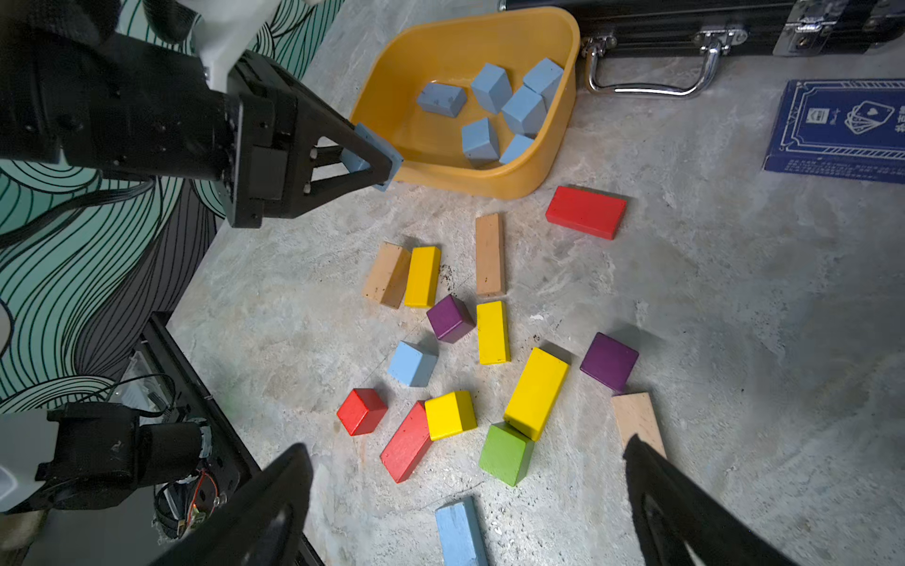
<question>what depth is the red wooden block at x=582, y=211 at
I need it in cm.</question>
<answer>Roughly 27.5cm</answer>
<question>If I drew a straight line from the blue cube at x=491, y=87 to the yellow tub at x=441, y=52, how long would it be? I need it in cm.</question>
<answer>Roughly 9.8cm</answer>
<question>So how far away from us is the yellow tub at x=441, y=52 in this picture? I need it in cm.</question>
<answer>Roughly 38.1cm</answer>
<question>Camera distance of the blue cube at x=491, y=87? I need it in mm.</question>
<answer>Roughly 334mm</answer>
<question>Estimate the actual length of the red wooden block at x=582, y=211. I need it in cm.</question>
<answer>Roughly 5.9cm</answer>
